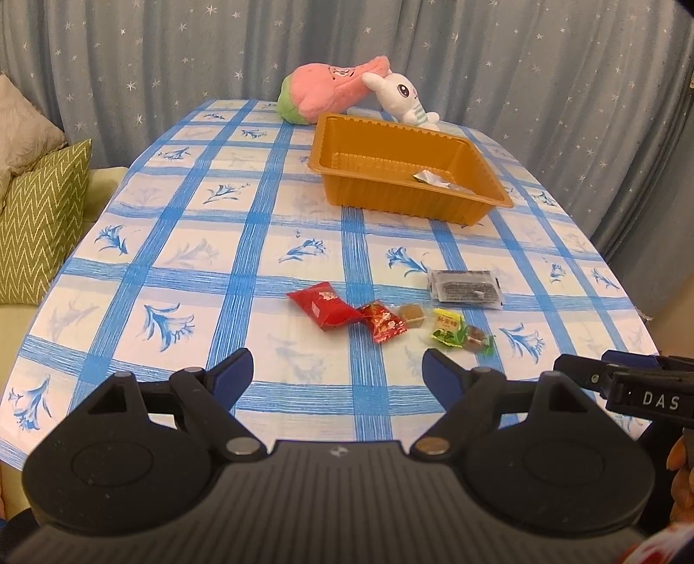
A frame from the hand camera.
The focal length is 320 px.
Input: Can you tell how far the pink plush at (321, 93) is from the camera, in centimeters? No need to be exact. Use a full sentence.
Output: The distance from the camera to the pink plush at (321, 93) is 54 cm.
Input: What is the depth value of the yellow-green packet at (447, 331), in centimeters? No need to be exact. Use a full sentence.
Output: From the lens, the yellow-green packet at (447, 331) is about 28 cm away.
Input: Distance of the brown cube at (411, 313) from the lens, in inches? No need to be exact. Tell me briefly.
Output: The depth of the brown cube at (411, 313) is 11 in.
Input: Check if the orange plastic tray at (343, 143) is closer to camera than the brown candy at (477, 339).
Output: No
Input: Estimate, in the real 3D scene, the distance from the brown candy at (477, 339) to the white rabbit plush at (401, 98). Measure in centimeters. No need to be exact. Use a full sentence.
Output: The brown candy at (477, 339) and the white rabbit plush at (401, 98) are 49 cm apart.
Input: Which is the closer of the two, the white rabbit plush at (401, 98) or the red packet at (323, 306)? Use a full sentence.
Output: Comparing the white rabbit plush at (401, 98) and the red packet at (323, 306), the smaller distance from the camera belongs to the red packet.
